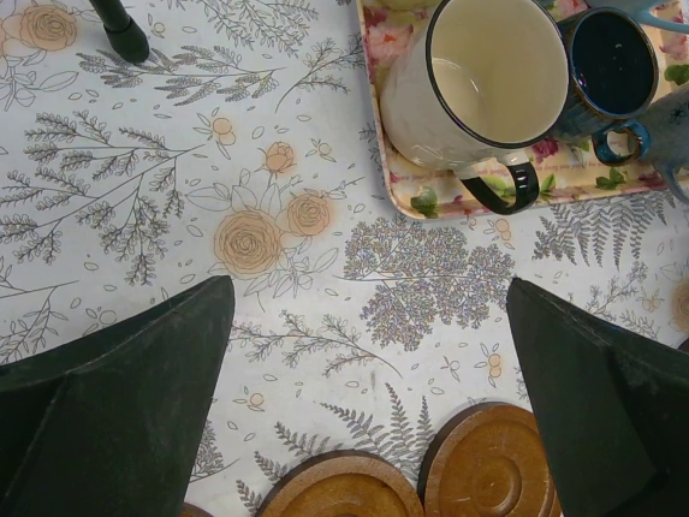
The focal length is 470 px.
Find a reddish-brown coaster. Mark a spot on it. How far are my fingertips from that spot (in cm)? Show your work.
Where the fingertips would meet: at (370, 289), depth ≈ 14.9 cm
Reddish-brown coaster: at (340, 483), depth ≈ 28.0 cm
Forward = object depth - fingertip depth = 28.0 - 14.9 = 13.1 cm
Right of the fingertips ≈ -1.9 cm
Down from the fingertips ≈ 13.2 cm
Straight-line distance = √(forward² + right² + down²) = √(13.1² + (-1.9)² + 13.2²) = 18.7 cm
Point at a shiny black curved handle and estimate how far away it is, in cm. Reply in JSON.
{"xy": [524, 177], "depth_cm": 25.6}
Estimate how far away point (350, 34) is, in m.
0.32
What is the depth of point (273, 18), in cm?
30.0
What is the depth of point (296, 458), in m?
0.28
